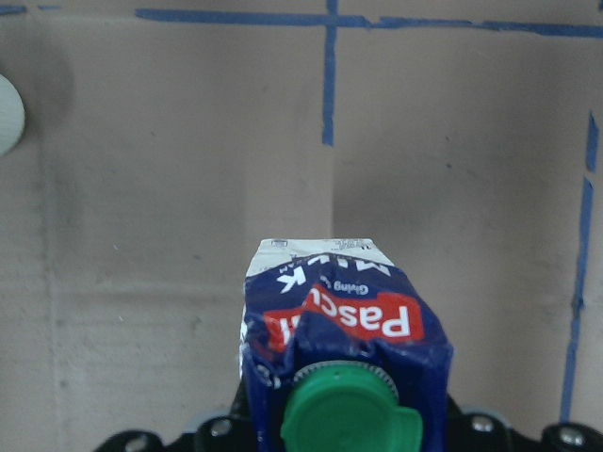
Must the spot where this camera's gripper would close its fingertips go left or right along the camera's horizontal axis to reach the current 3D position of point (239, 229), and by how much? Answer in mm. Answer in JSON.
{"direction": "left", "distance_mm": 67}

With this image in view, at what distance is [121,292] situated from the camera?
387 mm

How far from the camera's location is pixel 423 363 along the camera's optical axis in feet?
0.39

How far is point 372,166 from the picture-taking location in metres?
0.38

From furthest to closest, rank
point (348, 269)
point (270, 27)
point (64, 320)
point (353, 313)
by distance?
point (64, 320) > point (270, 27) > point (348, 269) > point (353, 313)

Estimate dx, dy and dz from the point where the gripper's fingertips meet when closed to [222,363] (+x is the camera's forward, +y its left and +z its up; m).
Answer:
(0.237, 0.085, -0.065)

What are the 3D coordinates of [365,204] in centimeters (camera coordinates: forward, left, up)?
(38.2, -5.4, 2.0)

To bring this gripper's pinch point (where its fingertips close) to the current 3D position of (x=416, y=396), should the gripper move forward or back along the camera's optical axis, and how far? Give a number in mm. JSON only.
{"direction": "back", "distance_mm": 39}

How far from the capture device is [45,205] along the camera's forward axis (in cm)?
37.6

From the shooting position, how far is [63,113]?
0.37 metres

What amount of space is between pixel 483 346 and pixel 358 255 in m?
0.27

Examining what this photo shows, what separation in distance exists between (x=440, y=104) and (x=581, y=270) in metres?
0.20

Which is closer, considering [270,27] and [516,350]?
[270,27]

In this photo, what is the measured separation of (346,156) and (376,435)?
28.6cm

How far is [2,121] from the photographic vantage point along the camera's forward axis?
354 millimetres

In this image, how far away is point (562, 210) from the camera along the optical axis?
0.39 metres

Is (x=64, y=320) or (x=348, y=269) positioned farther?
(x=64, y=320)

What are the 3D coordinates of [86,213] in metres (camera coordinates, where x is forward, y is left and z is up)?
(0.378, 0.187, 0.012)

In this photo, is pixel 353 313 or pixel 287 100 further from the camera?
pixel 287 100

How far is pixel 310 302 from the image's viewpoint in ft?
0.45

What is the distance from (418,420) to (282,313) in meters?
0.05

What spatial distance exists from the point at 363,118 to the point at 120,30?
214 millimetres

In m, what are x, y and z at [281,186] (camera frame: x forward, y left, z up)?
(0.378, 0.019, 0.035)

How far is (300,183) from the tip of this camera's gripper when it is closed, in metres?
0.24

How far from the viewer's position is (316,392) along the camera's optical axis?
0.11 meters

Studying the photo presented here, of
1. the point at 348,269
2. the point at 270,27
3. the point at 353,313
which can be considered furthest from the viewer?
the point at 270,27

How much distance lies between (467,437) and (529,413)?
0.36 m
